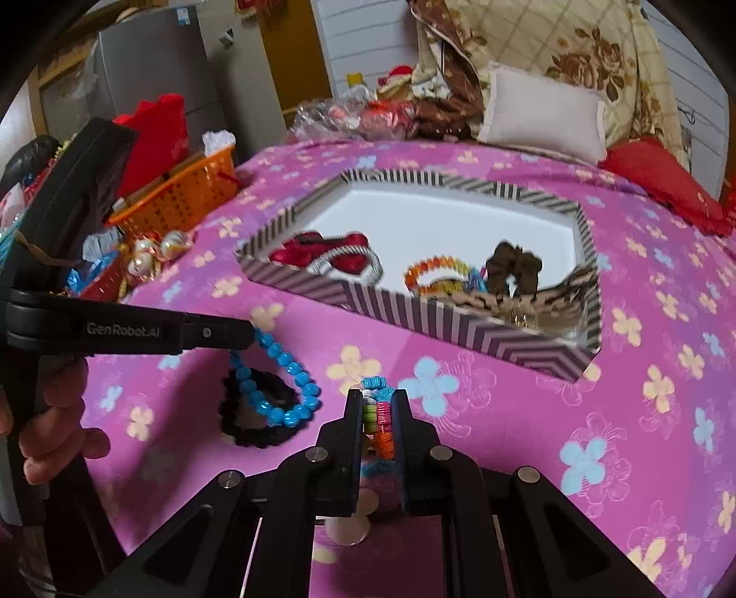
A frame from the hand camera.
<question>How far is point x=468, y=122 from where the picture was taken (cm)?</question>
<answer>69.0 centimetres</answer>
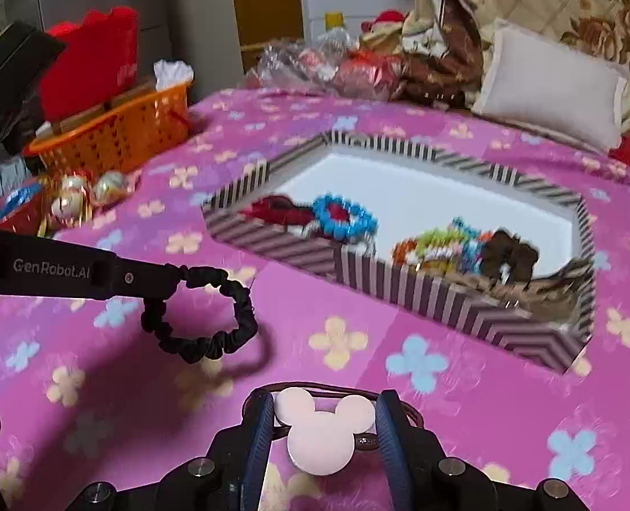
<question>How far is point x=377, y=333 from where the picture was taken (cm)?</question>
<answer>22.9 centimetres</answer>
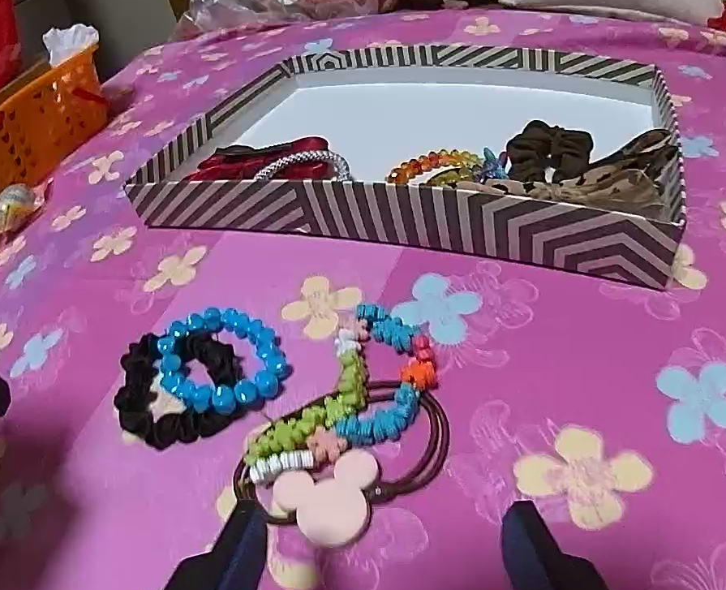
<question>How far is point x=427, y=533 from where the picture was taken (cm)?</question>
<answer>14.6 centimetres</answer>
